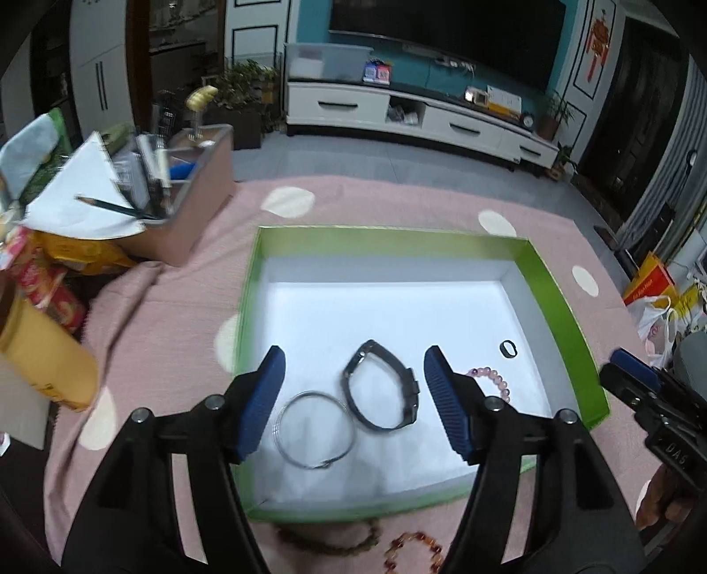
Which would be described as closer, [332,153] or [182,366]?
[182,366]

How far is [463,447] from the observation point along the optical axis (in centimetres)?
6.5

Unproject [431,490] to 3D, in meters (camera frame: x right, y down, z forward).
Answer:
(0.059, 0.159, 0.152)

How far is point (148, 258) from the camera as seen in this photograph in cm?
25.1

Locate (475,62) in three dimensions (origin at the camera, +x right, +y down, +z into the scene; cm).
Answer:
(83.9, -149.6, 126.7)

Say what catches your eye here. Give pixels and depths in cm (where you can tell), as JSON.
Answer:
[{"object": "small dark ring", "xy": [508, 348]}, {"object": "green box", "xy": [557, 293], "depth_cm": 20.8}, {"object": "silver bangle", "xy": [315, 429]}, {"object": "pink bead bracelet", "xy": [494, 377]}, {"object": "black watch", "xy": [383, 390], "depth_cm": 20.7}]

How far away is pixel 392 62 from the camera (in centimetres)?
137.7

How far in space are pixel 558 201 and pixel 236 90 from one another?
7.934 ft

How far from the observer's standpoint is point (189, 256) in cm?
27.1

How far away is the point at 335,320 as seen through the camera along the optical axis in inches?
9.59

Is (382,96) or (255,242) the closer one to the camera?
(255,242)

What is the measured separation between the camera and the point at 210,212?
0.305 meters

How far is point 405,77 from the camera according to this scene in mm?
1472

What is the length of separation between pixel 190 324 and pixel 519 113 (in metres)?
2.370

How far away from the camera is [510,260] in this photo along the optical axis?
0.272 metres

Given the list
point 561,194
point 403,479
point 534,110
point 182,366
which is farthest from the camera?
point 561,194

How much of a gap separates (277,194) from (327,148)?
127.3 centimetres

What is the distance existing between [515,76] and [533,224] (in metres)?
1.851
